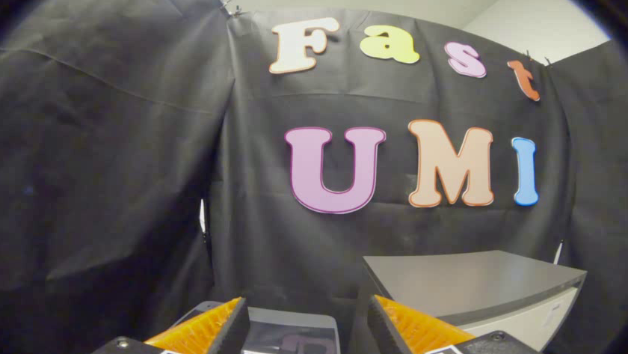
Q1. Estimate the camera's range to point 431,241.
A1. 27 inches.

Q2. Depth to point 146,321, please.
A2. 16 inches.

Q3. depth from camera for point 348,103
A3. 29 inches.

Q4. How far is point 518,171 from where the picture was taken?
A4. 26 inches.

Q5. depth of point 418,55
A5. 30 inches.

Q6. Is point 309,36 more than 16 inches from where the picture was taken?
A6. Yep.

